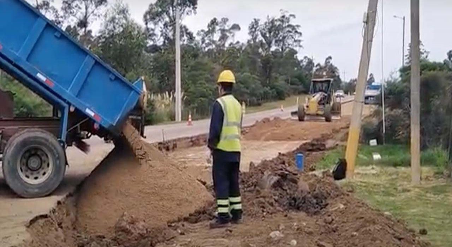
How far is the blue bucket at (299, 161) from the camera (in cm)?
1557.8
